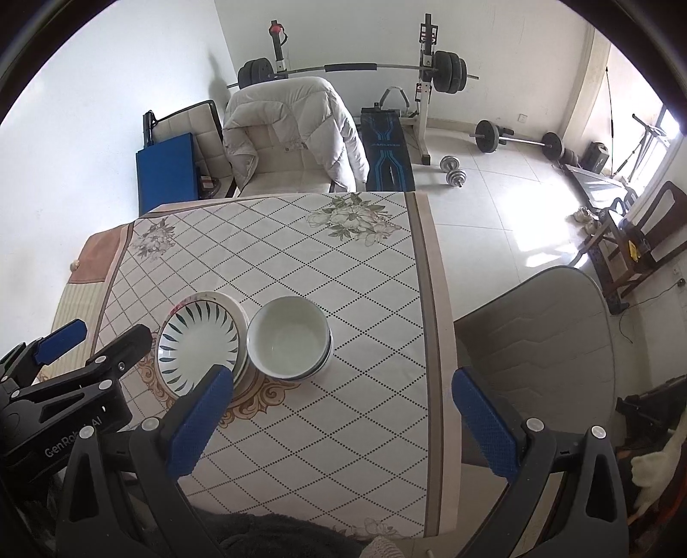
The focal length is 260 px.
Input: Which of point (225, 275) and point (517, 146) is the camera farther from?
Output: point (517, 146)
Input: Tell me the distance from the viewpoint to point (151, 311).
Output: approximately 488 millimeters
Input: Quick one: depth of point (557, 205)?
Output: approximately 1457 millimeters
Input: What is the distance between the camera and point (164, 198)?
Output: approximately 967 millimeters
